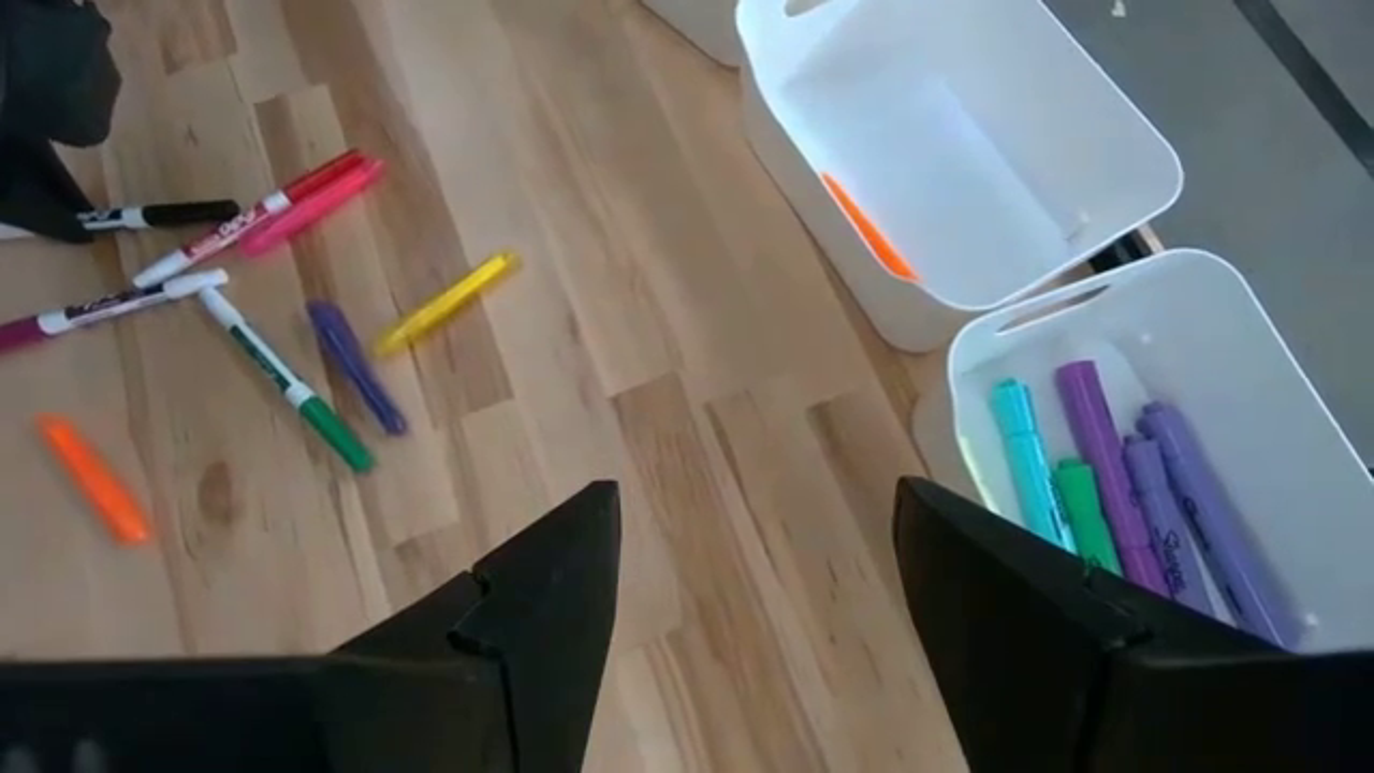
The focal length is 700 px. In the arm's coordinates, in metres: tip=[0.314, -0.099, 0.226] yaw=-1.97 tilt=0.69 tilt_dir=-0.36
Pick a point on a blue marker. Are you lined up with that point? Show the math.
Blue marker: pixel (1014, 406)
Going straight down, the gripper lands at: (735, 589)
Error right in the picture ≈ 0.135 m
Error up in the picture ≈ 0.085 m
Picture right, in the arm's axes = (cos(yaw), sin(yaw)) = (cos(-1.97), sin(-1.97)) = (-0.389, -0.921)
Picture up, in the arm's axes = (-sin(yaw), cos(yaw)) = (0.921, -0.389)
Move = error right · picture right + error up · picture up = 0.135 · (-0.389, -0.921) + 0.085 · (0.921, -0.389) = (0.026, -0.157) m
Goal = tip + move = (0.314, -0.099) + (0.026, -0.157) = (0.340, -0.256) m
Length of the move = √(0.026² + (-0.157)²) = 0.159 m
Lined up (within 0.02 m)? 0.159 ≥ 0.02, so no
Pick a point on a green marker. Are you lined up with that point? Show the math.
Green marker: pixel (312, 409)
Going straight down, the gripper lands at: (735, 589)
Error right in the picture ≈ -0.210 m
Error up in the picture ≈ 0.084 m
Picture right, in the arm's axes = (cos(yaw), sin(yaw)) = (cos(-1.97), sin(-1.97)) = (-0.389, -0.921)
Picture up, in the arm's axes = (-sin(yaw), cos(yaw)) = (0.921, -0.389)
Move = error right · picture right + error up · picture up = -0.210 · (-0.389, -0.921) + 0.084 · (0.921, -0.389) = (0.159, 0.161) m
Goal = tip + move = (0.314, -0.099) + (0.159, 0.161) = (0.473, 0.062) m
Length of the move = √(0.159² + 0.161²) = 0.226 m
Lined up (within 0.02 m)? 0.226 ≥ 0.02, so no
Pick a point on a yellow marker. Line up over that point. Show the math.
Yellow marker: pixel (456, 297)
Going straight down, the gripper lands at: (735, 589)
Error right in the picture ≈ -0.145 m
Error up in the picture ≈ 0.146 m
Picture right, in the arm's axes = (cos(yaw), sin(yaw)) = (cos(-1.97), sin(-1.97)) = (-0.389, -0.921)
Picture up, in the arm's axes = (-sin(yaw), cos(yaw)) = (0.921, -0.389)
Move = error right · picture right + error up · picture up = -0.145 · (-0.389, -0.921) + 0.146 · (0.921, -0.389) = (0.191, 0.077) m
Goal = tip + move = (0.314, -0.099) + (0.191, 0.077) = (0.505, -0.022) m
Length of the move = √(0.191² + 0.077²) = 0.206 m
Already lined up (within 0.02 m)? 0.206 ≥ 0.02, so no
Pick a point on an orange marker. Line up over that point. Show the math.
Orange marker: pixel (112, 501)
Going straight down, the gripper lands at: (735, 589)
Error right in the picture ≈ -0.300 m
Error up in the picture ≈ 0.037 m
Picture right, in the arm's axes = (cos(yaw), sin(yaw)) = (cos(-1.97), sin(-1.97)) = (-0.389, -0.921)
Picture up, in the arm's axes = (-sin(yaw), cos(yaw)) = (0.921, -0.389)
Move = error right · picture right + error up · picture up = -0.300 · (-0.389, -0.921) + 0.037 · (0.921, -0.389) = (0.151, 0.262) m
Goal = tip + move = (0.314, -0.099) + (0.151, 0.262) = (0.465, 0.163) m
Length of the move = √(0.151² + 0.262²) = 0.302 m
Already lined up (within 0.02 m)? 0.302 ≥ 0.02, so no
